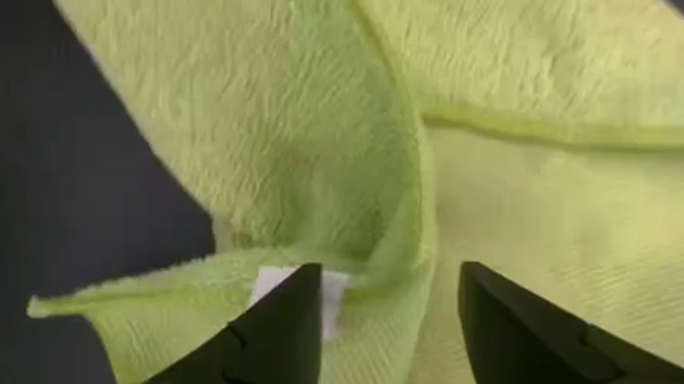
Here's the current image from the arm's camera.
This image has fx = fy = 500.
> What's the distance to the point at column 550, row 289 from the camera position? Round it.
The camera is 14 centimeters from the point at column 550, row 289.
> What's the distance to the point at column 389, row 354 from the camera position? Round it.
The camera is 13 centimeters from the point at column 389, row 354.
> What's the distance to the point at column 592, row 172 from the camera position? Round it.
The camera is 14 centimeters from the point at column 592, row 172.
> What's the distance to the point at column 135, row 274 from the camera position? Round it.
The camera is 14 centimeters from the point at column 135, row 274.
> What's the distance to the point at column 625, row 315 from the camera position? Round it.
The camera is 14 centimeters from the point at column 625, row 315.
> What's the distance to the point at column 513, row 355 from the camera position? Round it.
The camera is 8 centimeters from the point at column 513, row 355.
